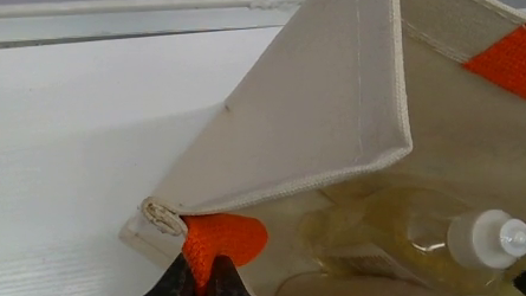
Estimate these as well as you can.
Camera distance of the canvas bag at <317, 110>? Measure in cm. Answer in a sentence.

The depth of the canvas bag at <317, 110> is 17.0 cm.

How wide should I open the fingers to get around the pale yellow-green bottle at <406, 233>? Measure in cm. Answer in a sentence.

To fit around the pale yellow-green bottle at <406, 233>, the fingers should spread 5.2 cm.

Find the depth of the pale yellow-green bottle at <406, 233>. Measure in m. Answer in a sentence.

The estimated depth of the pale yellow-green bottle at <406, 233> from the camera is 0.255 m.

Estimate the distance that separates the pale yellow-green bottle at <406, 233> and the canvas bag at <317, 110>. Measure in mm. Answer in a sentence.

The real-world distance between the pale yellow-green bottle at <406, 233> and the canvas bag at <317, 110> is approximately 119 mm.

